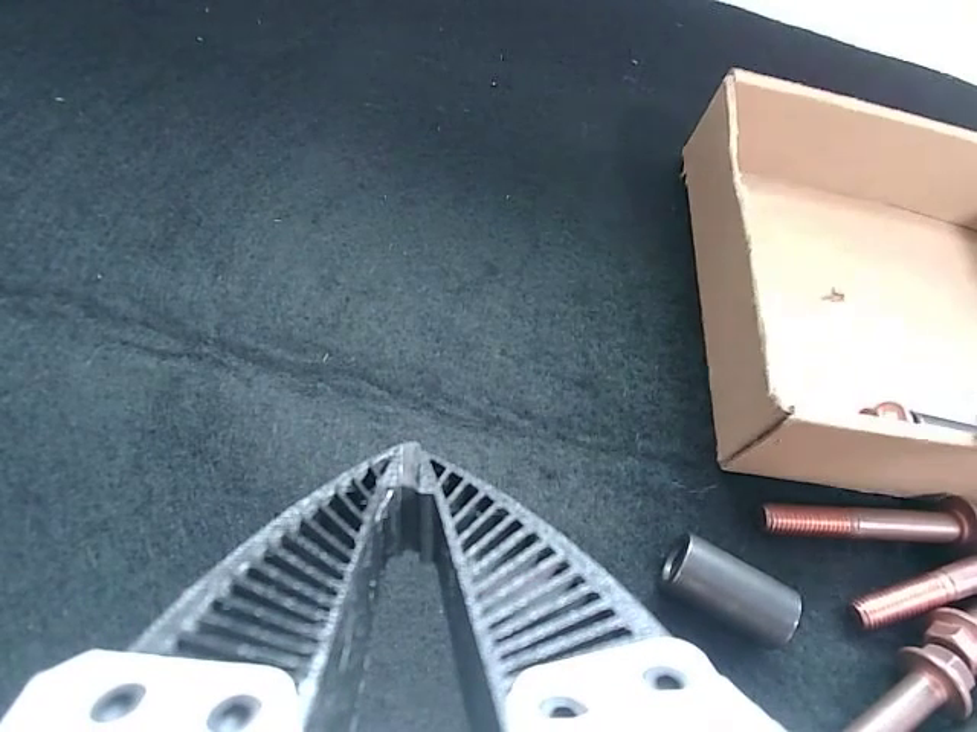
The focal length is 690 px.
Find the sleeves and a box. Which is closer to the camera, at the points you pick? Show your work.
Sleeves: at (731, 587), depth ≈ 16.6 cm
Box: at (832, 305), depth ≈ 25.2 cm
Compare the depths: 16.6 < 25.2
Closer to the camera: sleeves
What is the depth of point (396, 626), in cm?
16.0
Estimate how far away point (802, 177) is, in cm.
28.2
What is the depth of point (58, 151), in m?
0.20
